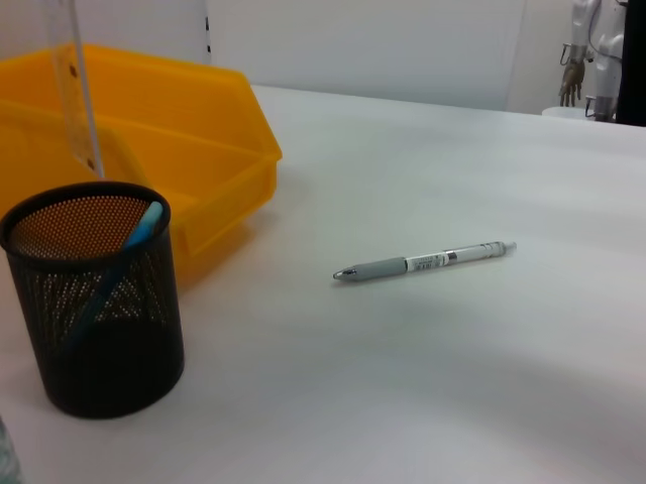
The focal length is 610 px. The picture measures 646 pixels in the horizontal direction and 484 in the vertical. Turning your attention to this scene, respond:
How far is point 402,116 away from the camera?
75.3 cm

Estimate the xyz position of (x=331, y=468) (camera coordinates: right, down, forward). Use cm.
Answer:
(0.8, 11.3, 31.1)

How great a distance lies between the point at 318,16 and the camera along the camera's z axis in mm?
787

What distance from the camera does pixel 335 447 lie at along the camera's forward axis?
0.322m

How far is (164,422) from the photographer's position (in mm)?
335

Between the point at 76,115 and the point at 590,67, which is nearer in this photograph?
the point at 76,115

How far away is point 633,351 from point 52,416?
348mm

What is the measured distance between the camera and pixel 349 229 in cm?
51.6

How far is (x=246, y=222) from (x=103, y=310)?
0.231m

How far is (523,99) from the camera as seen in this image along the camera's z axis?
2342 mm

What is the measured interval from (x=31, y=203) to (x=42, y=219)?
0.039ft

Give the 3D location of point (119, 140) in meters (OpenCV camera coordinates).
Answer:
(-0.121, -0.064, 0.383)

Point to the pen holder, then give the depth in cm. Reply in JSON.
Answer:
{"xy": [96, 304], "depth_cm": 30.2}

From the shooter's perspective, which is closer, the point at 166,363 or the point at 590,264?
the point at 166,363

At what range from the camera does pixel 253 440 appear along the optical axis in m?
0.326

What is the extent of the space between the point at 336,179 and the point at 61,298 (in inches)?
13.56

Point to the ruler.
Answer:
(80, 96)

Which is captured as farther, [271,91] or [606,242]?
[271,91]

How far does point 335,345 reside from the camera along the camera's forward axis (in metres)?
0.390
